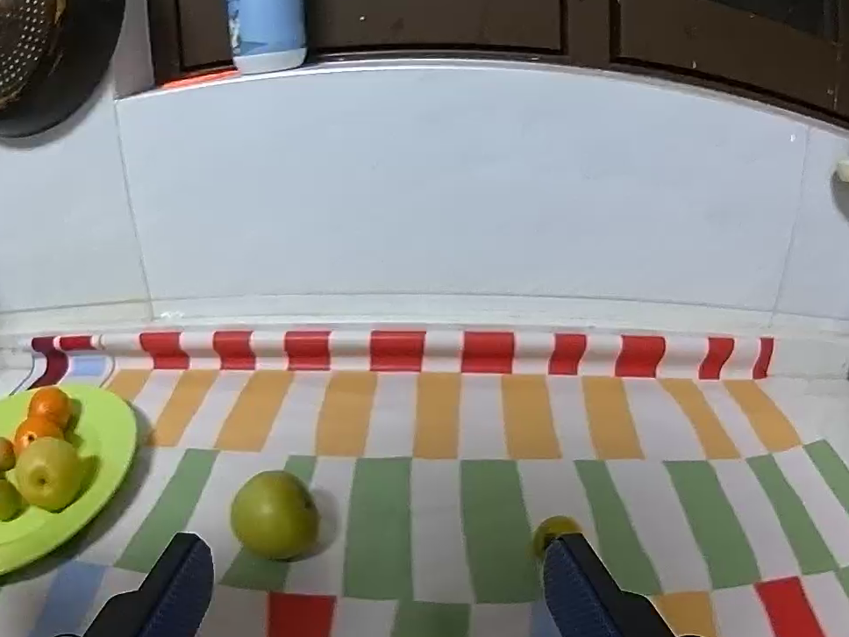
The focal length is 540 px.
How wide is the large green apple, for grasping purposes?
1.9 in.
Find the distance between the large green apple and the camera.
10.7 in.
